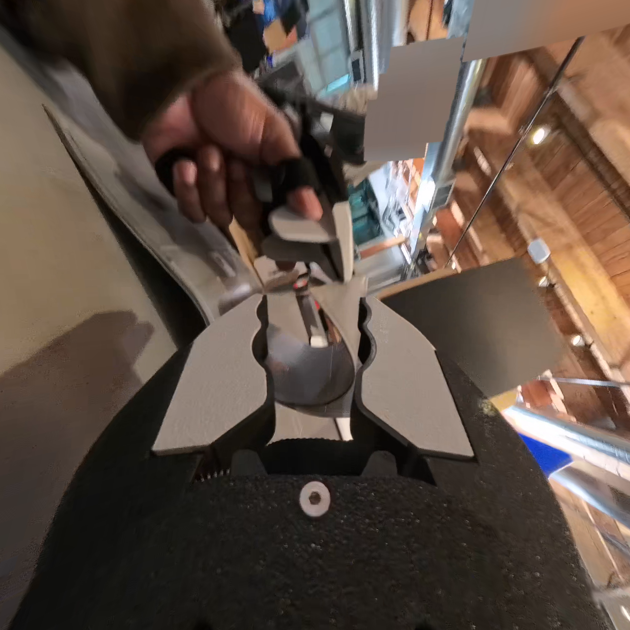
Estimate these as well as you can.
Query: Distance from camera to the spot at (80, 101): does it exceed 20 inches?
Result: no
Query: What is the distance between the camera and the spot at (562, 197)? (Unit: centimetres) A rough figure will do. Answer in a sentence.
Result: The distance from the camera to the spot at (562, 197) is 299 centimetres.
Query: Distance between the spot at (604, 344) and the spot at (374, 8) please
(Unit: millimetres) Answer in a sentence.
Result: The distance from the spot at (604, 344) to the spot at (374, 8) is 5766 millimetres.
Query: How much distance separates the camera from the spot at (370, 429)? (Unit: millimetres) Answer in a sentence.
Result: From where the picture was taken, the spot at (370, 429) is about 71 millimetres away.
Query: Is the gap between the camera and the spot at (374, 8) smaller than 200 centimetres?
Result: no
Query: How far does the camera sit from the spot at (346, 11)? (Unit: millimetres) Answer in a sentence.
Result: The distance from the camera to the spot at (346, 11) is 4971 millimetres.
